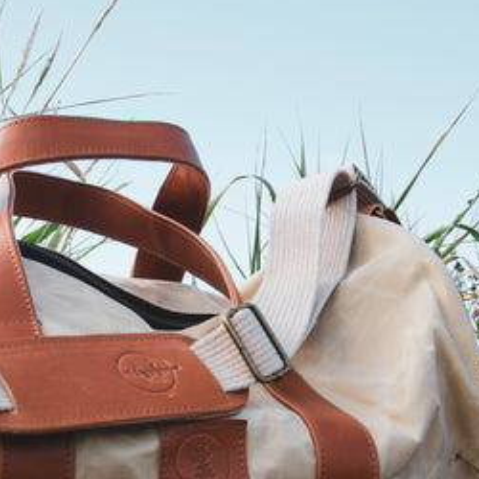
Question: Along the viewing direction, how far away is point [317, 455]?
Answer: about 77.5 cm

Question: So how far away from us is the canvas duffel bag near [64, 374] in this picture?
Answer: about 73.9 cm

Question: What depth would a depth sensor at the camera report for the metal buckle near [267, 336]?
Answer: about 80.3 cm

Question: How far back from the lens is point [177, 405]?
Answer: about 74.9 cm

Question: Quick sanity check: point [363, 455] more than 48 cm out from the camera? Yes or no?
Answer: yes

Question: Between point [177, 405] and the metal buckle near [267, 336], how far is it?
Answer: about 8.7 cm

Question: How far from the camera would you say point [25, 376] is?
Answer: about 73.1 cm

